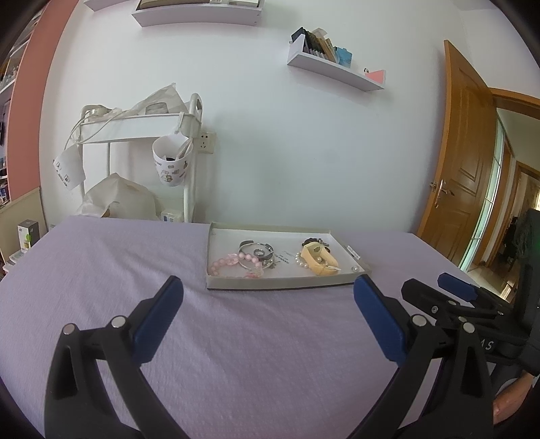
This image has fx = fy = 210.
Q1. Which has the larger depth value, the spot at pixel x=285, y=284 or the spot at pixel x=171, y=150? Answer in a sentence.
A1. The spot at pixel x=171, y=150 is the farther one.

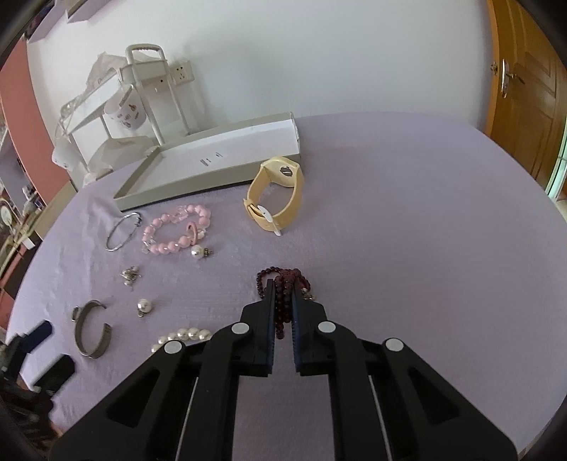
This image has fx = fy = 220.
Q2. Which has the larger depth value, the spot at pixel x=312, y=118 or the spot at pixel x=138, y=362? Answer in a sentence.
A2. The spot at pixel x=312, y=118 is the farther one.

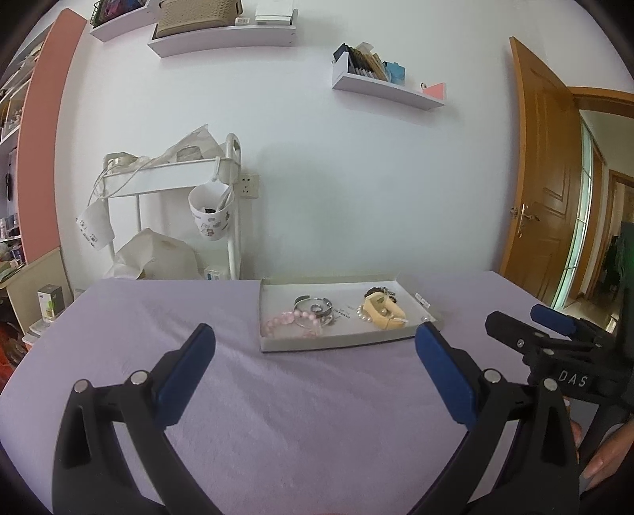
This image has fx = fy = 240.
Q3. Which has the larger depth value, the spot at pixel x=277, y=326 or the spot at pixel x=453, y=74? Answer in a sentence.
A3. The spot at pixel x=453, y=74 is the farther one.

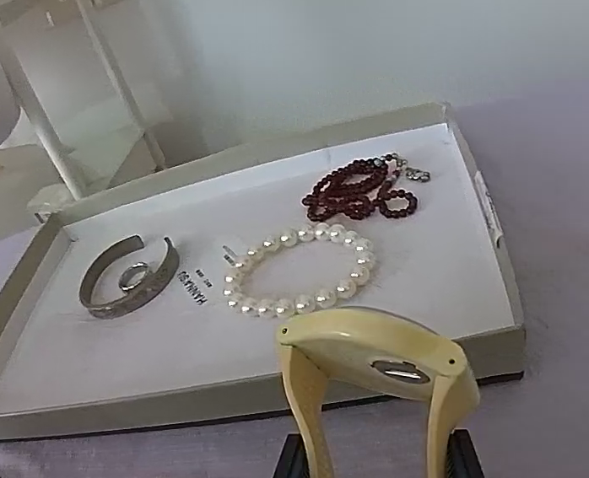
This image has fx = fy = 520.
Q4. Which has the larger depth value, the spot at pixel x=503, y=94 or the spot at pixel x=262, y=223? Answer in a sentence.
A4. The spot at pixel x=503, y=94 is the farther one.

